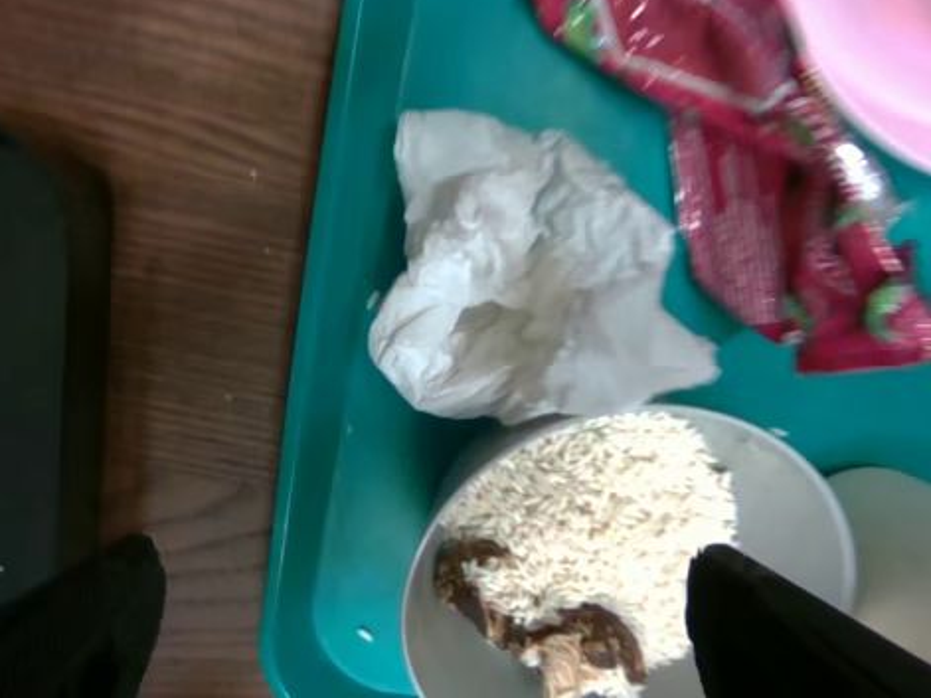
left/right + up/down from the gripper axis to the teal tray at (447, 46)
right 0.6 centimetres, up 6.8 centimetres
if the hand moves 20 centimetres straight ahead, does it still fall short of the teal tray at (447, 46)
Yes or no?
no
